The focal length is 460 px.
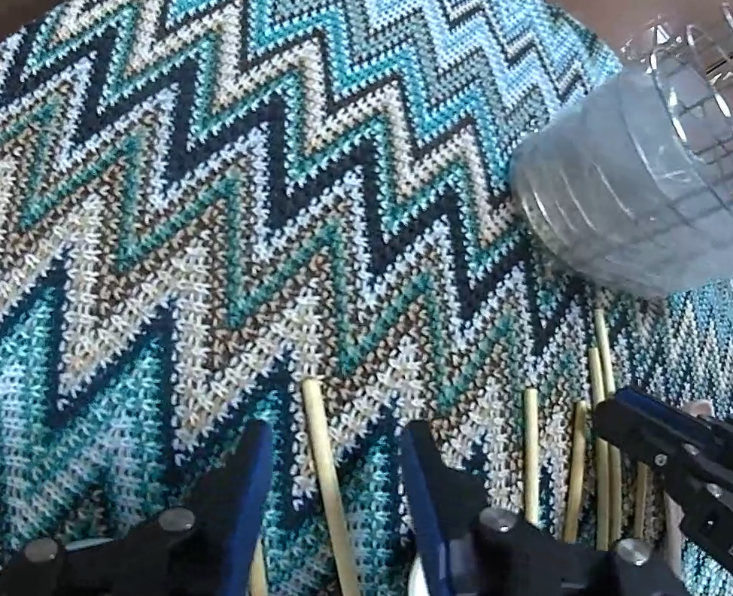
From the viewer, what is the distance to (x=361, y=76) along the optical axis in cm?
19.3

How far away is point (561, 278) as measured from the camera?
8.22 inches

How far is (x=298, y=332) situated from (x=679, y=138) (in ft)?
0.49

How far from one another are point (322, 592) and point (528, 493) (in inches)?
3.61

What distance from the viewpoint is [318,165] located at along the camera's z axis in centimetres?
17.0

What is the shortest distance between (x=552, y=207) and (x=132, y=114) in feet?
0.57

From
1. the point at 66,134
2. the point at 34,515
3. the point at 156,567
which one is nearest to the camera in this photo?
the point at 156,567

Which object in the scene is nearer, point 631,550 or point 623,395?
point 631,550

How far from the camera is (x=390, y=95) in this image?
0.20 meters

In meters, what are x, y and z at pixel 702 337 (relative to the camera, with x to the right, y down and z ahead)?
(0.238, 0.026, 0.263)

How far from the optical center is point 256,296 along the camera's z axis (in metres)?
0.15

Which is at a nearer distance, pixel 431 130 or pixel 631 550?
pixel 631 550

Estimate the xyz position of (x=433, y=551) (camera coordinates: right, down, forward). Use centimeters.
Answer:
(1.3, 4.6, 7.5)

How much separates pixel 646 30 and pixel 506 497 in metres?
0.96

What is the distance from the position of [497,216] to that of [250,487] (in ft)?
0.52

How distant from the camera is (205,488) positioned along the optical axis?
89 mm

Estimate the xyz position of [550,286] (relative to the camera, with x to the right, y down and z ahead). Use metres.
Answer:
(0.086, -0.006, 0.204)

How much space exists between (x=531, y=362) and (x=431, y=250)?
0.07 metres

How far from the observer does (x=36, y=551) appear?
58 millimetres

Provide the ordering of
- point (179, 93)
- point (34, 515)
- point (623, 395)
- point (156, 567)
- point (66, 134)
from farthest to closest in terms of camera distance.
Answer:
point (623, 395)
point (179, 93)
point (66, 134)
point (34, 515)
point (156, 567)

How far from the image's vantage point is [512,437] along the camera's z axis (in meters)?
0.17

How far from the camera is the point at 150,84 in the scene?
15.0 cm

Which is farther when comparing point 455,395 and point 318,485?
point 455,395
